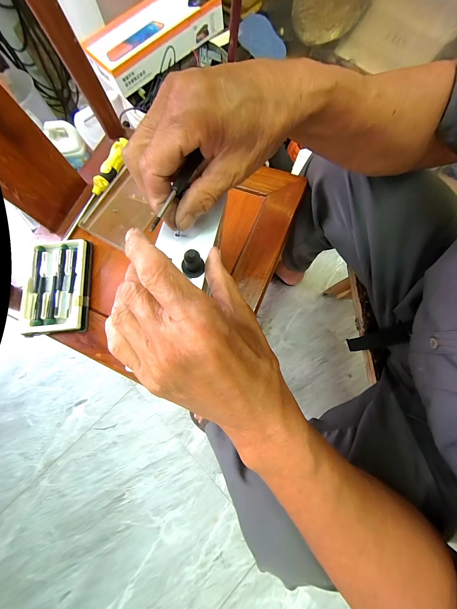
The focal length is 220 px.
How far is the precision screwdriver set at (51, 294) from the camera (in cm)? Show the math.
Opposite edges: (55, 242), (55, 333)
Actual span across the view ≈ 14.6 cm
Apparent span = 333 − 242 = 91 px
Depth = focal length × actual span ÷ apparent span = 220 × 14.6 ÷ 91 = 35.3 cm
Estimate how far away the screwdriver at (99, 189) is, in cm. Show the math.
Opposite edges: (125, 138), (66, 240)
Actual span across the view ≈ 21.1 cm
Apparent span = √((125 − 66)² + (240 − 138)²) = 118 px
Depth = focal length × actual span ÷ apparent span = 220 × 21.1 ÷ 118 = 39.3 cm
